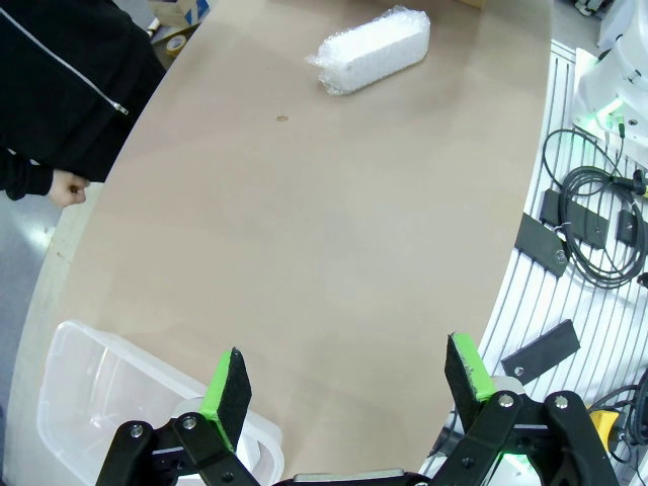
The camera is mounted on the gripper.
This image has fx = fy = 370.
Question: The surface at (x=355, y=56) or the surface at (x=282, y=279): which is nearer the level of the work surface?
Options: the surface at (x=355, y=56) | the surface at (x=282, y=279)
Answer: the surface at (x=282, y=279)

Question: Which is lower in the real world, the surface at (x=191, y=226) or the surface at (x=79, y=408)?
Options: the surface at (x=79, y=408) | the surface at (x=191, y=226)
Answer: the surface at (x=191, y=226)

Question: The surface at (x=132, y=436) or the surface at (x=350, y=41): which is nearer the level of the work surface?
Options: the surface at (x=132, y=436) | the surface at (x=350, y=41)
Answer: the surface at (x=350, y=41)

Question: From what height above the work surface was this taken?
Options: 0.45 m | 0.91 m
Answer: 0.45 m

